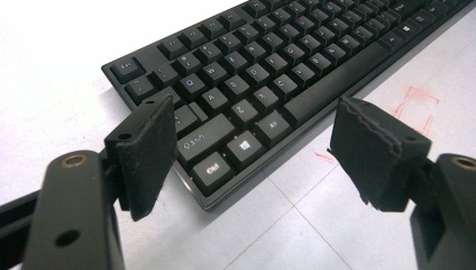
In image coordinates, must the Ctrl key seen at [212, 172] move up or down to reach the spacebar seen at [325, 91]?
up
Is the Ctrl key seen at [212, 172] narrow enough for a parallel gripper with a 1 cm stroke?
no
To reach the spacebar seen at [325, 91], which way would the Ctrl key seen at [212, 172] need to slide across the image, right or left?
right
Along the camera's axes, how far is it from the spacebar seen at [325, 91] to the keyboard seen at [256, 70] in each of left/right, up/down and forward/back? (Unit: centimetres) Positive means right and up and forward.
-4.8, 1.6, 0.3
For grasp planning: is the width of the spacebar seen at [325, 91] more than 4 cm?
no
